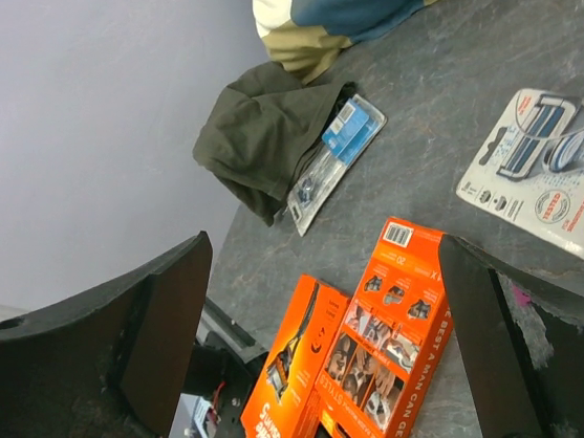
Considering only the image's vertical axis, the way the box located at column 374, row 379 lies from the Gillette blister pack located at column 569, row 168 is down.
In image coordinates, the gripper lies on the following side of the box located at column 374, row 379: left.
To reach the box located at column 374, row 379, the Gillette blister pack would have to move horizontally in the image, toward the left.
